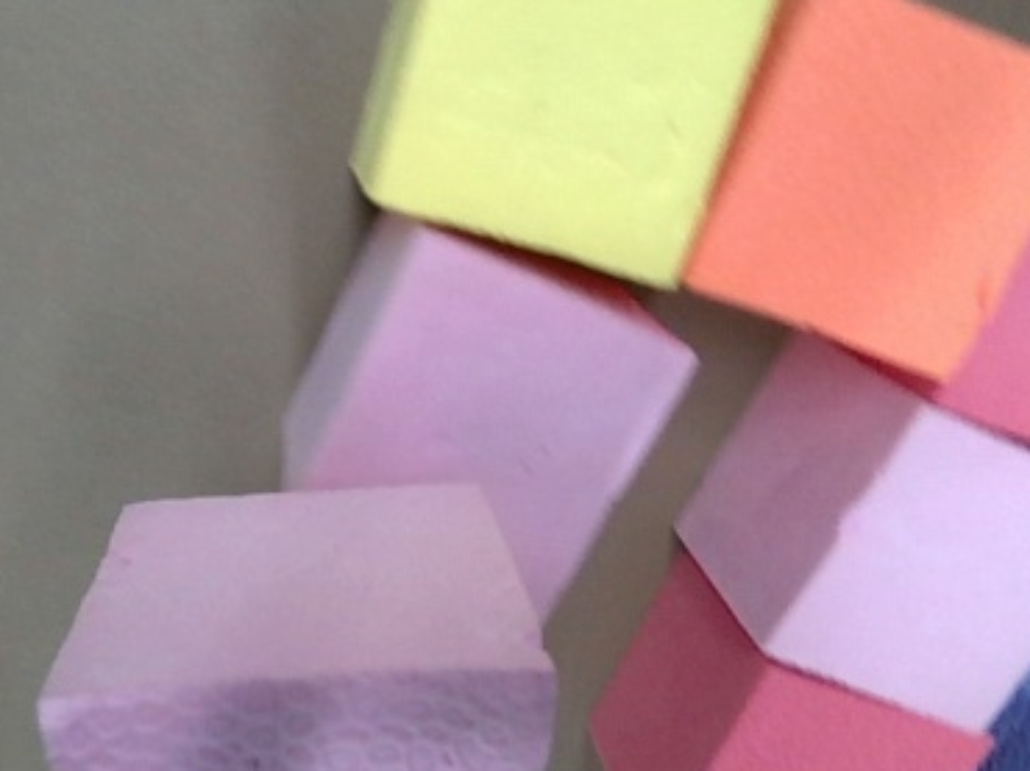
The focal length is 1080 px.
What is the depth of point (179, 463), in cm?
26.8
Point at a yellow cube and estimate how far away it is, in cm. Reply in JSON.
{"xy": [572, 54], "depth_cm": 18.1}
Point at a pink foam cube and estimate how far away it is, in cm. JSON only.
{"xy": [299, 750], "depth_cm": 12.4}
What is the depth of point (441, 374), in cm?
19.9
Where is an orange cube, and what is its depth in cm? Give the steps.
Pixel: (897, 162)
Edges: (833, 342), (956, 17)
Apparent size = sqrt((956 - 833)^2 + (342 - 17)^2) = 347 px
Actual size: about 5.9 cm
Distance from the camera = focal length * actual size / apparent size = 1080 * 5.9 / 347 = 18.4 cm
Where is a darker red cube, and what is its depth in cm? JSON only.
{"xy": [786, 764], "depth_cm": 23.5}
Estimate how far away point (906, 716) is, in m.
0.232
